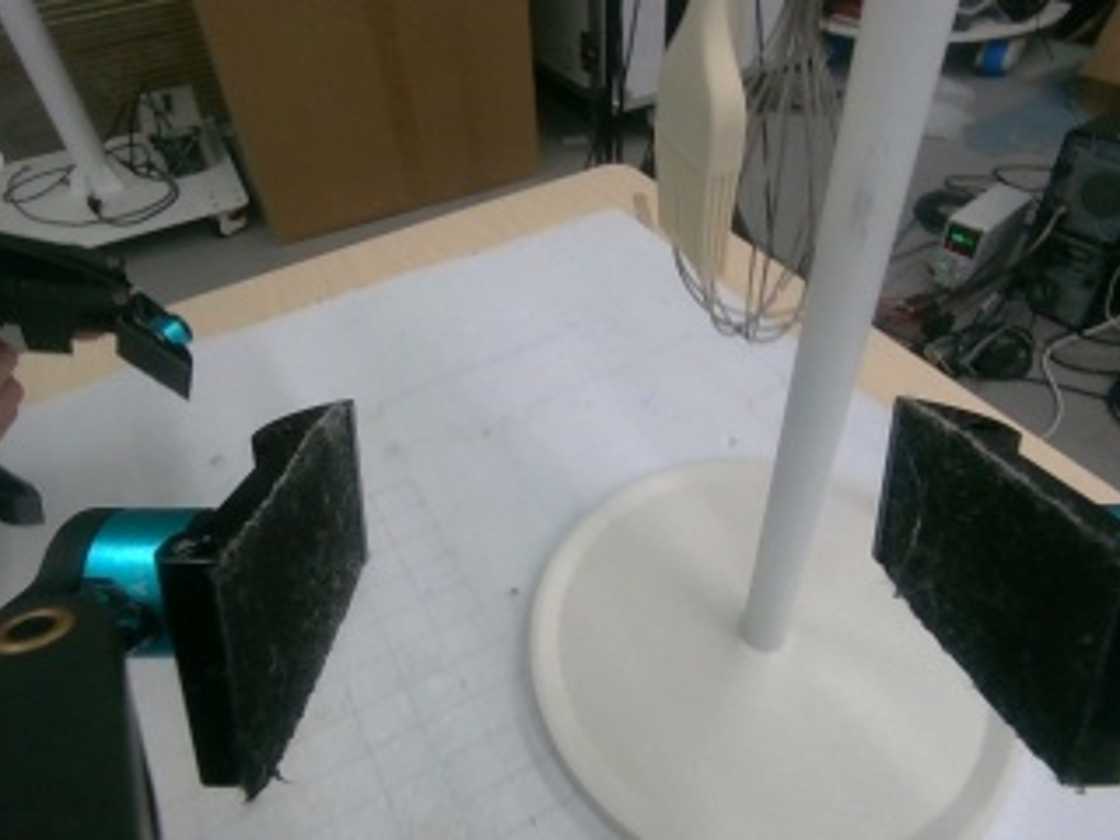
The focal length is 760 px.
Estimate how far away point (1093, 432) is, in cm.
128.5
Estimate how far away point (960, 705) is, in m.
0.31
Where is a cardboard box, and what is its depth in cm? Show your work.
Position in the image: (376, 85)
Edges: (234, 121), (534, 98)
Apparent size = √((534 - 234)² + (121 - 98)²) = 301 px
Actual size ≈ 73.1 cm
Depth = focal length × actual size / apparent size = 760 × 73.1 / 301 = 184.6 cm
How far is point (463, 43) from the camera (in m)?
1.79
